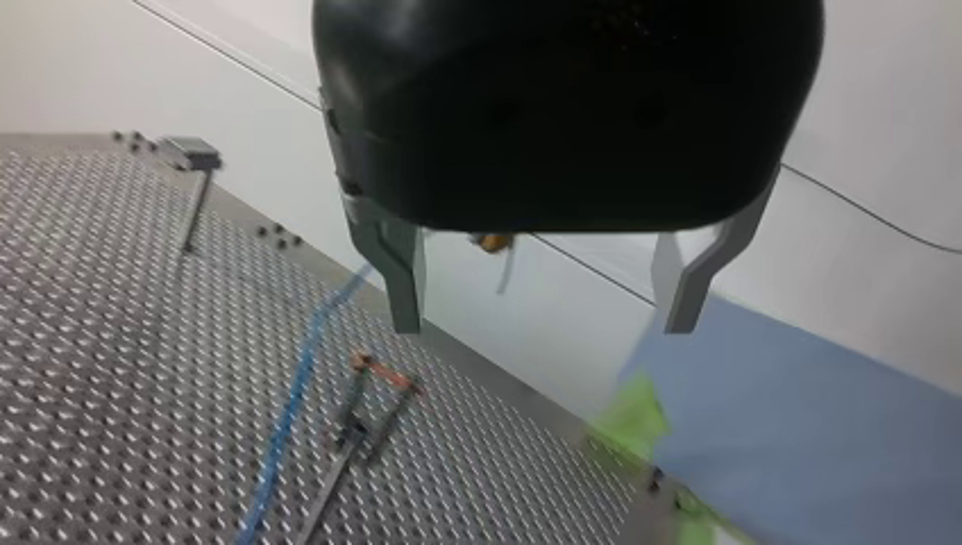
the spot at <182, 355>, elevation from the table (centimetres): 0
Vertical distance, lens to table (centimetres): 35
